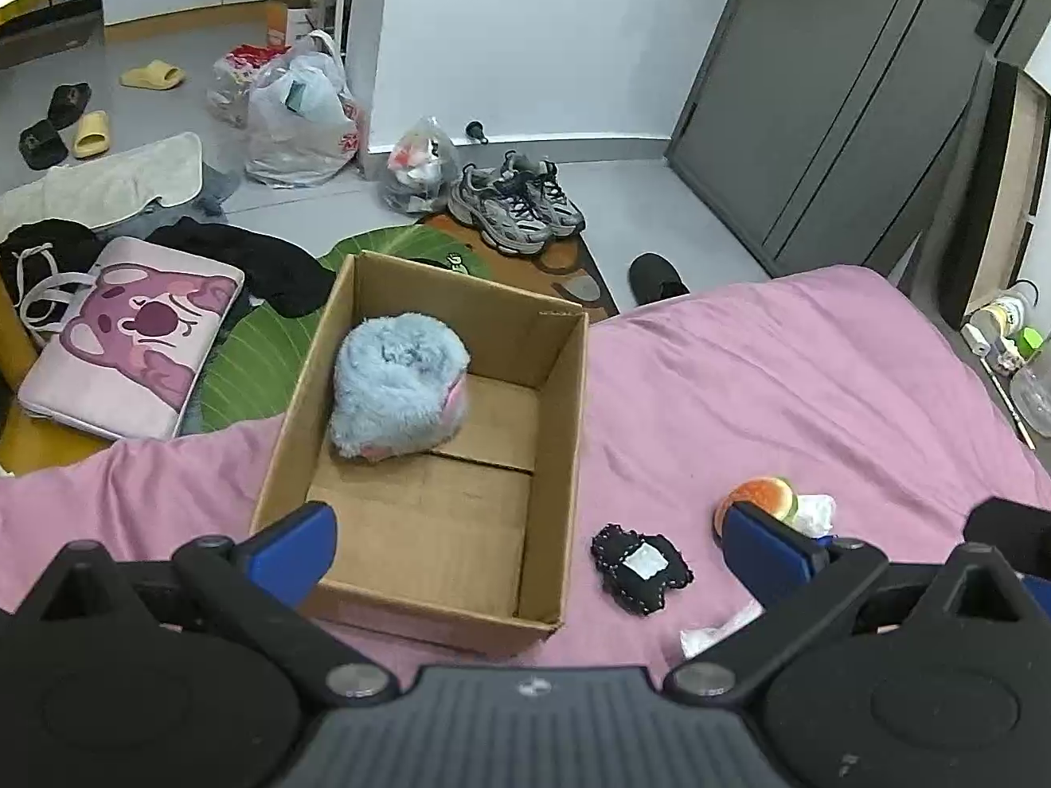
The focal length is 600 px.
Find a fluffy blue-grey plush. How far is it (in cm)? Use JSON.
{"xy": [398, 368], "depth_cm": 33.9}
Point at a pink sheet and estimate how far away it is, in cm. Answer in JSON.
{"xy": [818, 378], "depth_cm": 50.7}
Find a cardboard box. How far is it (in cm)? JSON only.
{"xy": [455, 536], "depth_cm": 35.2}
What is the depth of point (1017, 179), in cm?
73.1
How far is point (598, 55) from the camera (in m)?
1.30
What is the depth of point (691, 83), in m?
1.48
